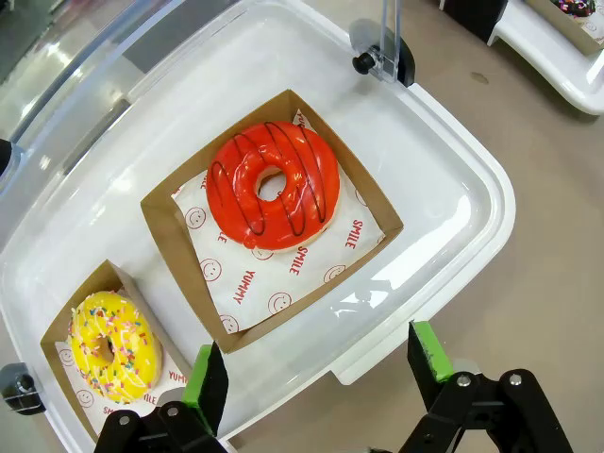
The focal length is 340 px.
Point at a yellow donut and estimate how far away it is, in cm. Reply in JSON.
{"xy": [116, 349], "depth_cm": 22.2}
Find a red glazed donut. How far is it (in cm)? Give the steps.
Location: (279, 224)
Endpoints: (207, 185), (339, 185)
Apparent span = 339 - 207 = 132 px
Real span: about 9.1 cm
Depth = focal length * real span / apparent span = 340 * 9.1 / 132 = 23.4 cm
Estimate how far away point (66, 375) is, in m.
0.25
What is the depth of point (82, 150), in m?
0.28
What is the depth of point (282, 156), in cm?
22.0
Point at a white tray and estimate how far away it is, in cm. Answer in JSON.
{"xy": [449, 192], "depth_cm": 23.1}
